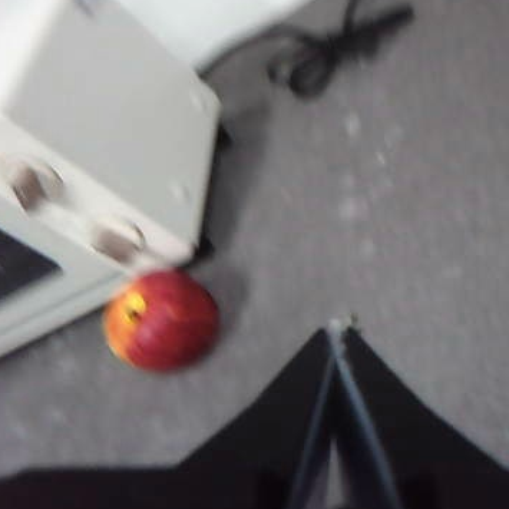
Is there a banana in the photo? No, there isn't
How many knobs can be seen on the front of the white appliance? Two knobs
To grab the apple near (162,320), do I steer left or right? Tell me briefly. Left, judging by the image.
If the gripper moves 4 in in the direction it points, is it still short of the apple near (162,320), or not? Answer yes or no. yes
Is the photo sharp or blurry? Blurry
